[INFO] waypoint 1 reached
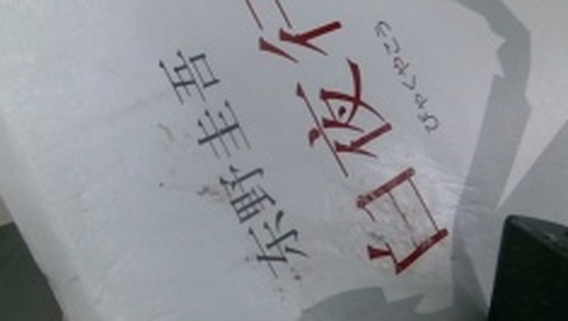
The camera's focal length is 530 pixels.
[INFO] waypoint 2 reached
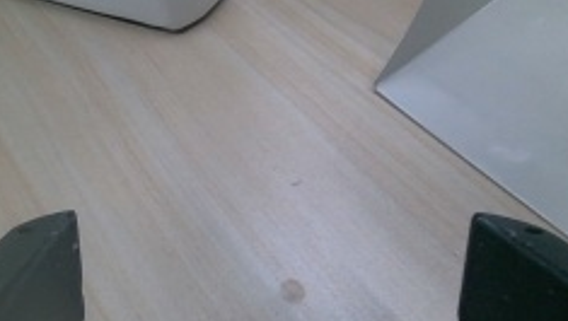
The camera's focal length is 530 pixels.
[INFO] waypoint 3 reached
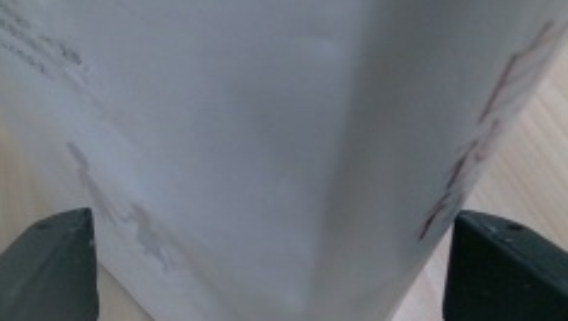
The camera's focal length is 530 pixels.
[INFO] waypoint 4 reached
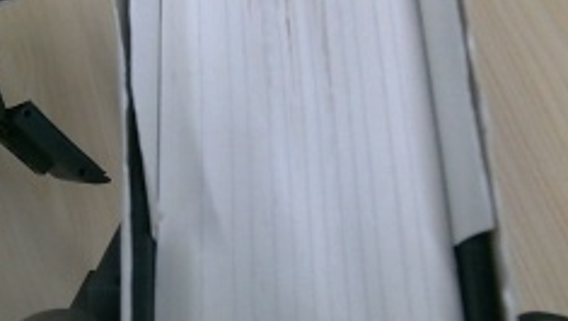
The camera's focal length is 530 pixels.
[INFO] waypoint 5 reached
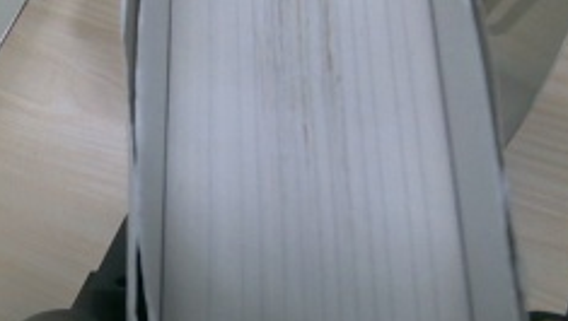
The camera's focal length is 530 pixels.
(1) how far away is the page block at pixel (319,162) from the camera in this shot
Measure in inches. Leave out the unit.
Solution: 3.0
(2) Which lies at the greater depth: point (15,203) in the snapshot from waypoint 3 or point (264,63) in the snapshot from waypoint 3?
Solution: point (15,203) in the snapshot from waypoint 3
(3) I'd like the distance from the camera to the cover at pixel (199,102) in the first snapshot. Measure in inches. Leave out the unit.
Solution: 3.4
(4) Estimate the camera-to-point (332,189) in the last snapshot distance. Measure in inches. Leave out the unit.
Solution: 2.9
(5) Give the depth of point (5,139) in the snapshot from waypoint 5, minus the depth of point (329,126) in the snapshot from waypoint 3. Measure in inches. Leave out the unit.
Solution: 9.3
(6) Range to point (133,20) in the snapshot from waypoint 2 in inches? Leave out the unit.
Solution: 7.7
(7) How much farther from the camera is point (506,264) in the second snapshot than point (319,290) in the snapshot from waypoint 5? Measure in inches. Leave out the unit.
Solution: 0.8
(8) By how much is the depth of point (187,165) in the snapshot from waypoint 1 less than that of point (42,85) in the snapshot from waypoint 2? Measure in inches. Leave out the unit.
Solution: 3.8
